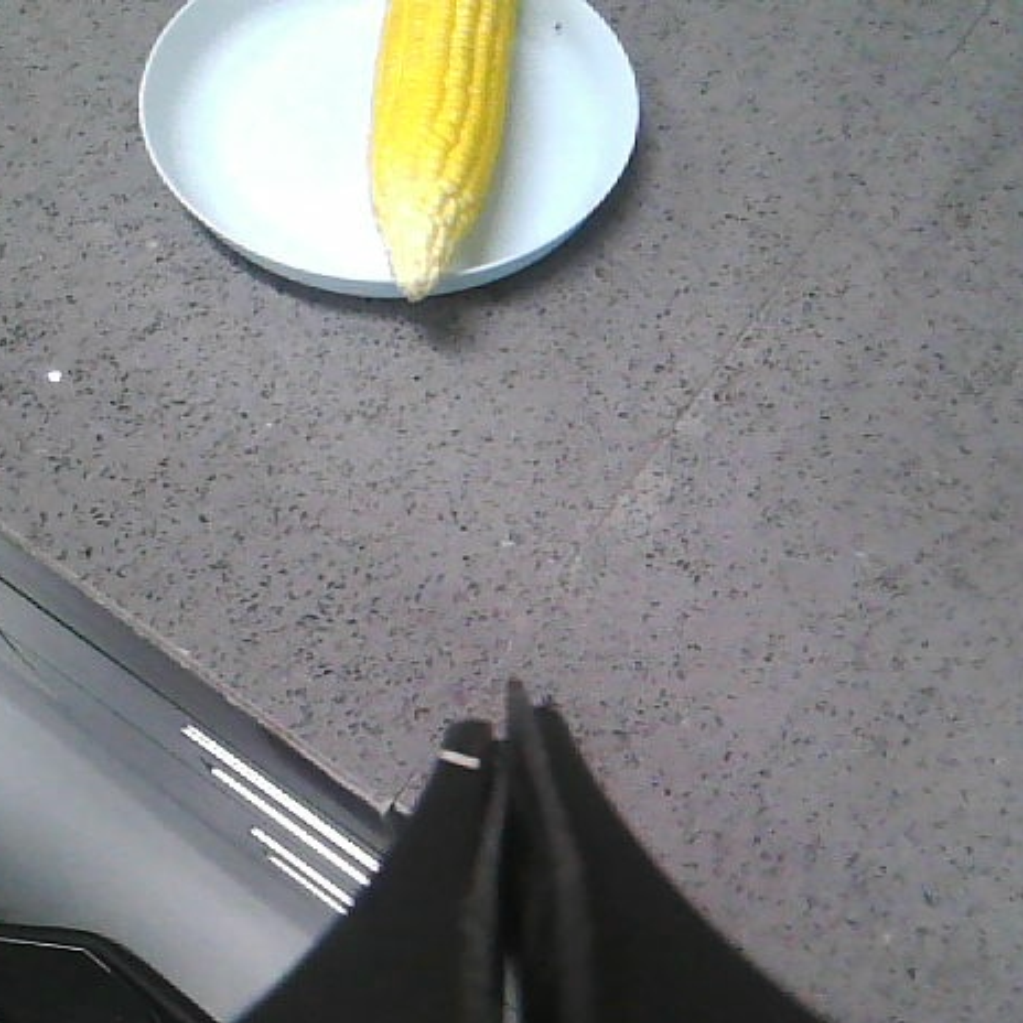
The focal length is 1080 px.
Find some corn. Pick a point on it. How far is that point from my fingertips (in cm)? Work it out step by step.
Where the fingertips would meet: pixel (519, 801), depth ~ 11.7 cm
Corn: pixel (446, 49), depth ~ 37.2 cm
Ahead = object depth - fingertip depth = 37.2 - 11.7 = 25.5 cm
Right of the fingertips ~ -1.8 cm
Down from the fingertips ~ -18.6 cm
Distance = sqrt(ahead**2 + right**2 + down**2) = sqrt(25.5**2 + (-1.8)**2 + (-18.6)**2) = 31.6 cm
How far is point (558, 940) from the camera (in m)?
0.074
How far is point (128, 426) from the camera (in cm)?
35.2
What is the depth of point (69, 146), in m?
0.409
